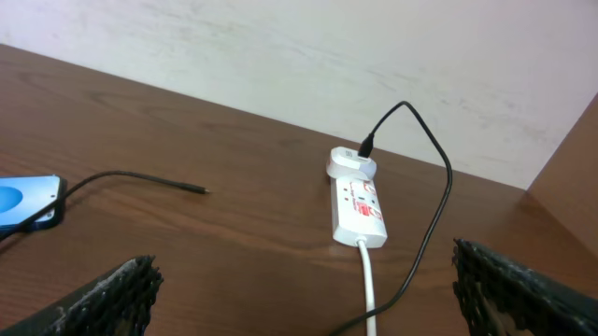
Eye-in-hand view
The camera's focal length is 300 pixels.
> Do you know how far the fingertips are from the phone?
31.7 cm
